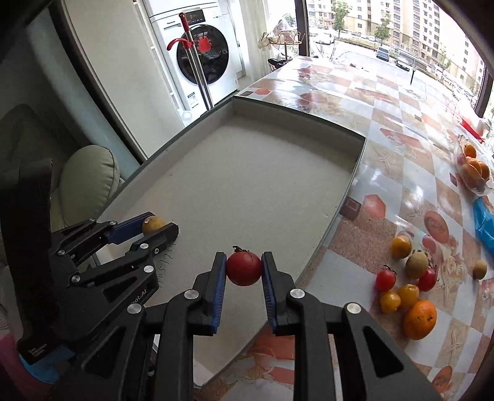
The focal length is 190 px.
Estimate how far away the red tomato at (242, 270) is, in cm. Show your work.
Physical span ~ 2.2 cm
Edge pixels: (236, 285), (251, 252)
Span in pixels = sqrt((251 - 236)**2 + (285 - 252)**2) = 36 px
Depth = focal length * physical span / span in pixels = 190 * 2.2 / 36 = 11.6 cm
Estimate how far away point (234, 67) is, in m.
1.307
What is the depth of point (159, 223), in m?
0.168
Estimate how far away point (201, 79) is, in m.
0.633
